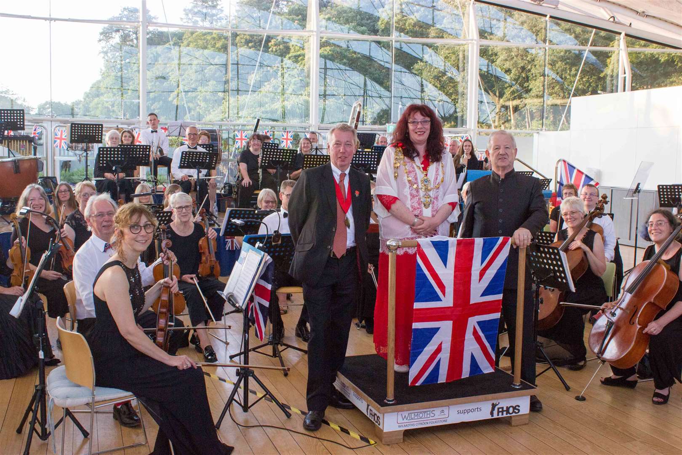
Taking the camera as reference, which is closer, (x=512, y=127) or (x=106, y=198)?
(x=106, y=198)

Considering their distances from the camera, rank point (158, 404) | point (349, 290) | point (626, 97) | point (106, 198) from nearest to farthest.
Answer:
1. point (158, 404)
2. point (349, 290)
3. point (106, 198)
4. point (626, 97)

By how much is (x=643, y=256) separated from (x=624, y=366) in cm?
93

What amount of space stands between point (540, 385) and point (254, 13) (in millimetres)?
12422

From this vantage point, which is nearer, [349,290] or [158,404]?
[158,404]

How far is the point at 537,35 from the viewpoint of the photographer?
16.5 m

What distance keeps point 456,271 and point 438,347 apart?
1.40 ft

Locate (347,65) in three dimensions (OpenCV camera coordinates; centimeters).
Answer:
(17, -403, 1522)

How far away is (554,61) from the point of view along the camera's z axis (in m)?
16.6

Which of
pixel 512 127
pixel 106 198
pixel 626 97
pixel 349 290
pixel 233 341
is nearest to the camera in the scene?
pixel 349 290

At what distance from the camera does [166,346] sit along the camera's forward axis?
3.51 metres

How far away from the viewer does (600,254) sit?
4.87 metres

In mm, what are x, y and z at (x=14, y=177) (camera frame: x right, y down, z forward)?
(-4867, -744, 9078)

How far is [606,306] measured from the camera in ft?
13.2

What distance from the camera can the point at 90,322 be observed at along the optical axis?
3605 mm

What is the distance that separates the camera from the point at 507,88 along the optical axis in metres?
16.5

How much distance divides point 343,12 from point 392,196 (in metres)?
12.7

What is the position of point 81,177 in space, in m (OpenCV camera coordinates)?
(-5.41, -1.04, 12.68)

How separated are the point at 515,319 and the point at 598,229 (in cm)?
181

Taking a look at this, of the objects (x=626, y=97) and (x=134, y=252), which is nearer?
(x=134, y=252)

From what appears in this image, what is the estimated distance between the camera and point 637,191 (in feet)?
32.9

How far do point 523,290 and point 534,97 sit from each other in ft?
47.6

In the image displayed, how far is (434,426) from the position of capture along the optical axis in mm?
3490
